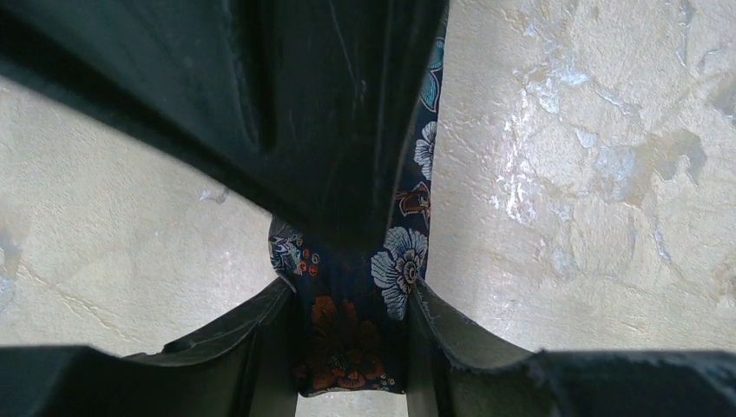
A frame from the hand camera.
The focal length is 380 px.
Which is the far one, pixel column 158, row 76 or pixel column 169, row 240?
pixel column 169, row 240

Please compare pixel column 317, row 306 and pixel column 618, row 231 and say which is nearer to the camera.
pixel column 317, row 306

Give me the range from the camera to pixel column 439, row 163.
16.1 centimeters

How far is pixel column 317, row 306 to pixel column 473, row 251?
7.9 centimeters

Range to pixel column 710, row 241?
16.3 centimeters

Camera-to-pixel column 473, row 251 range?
16.5 centimeters

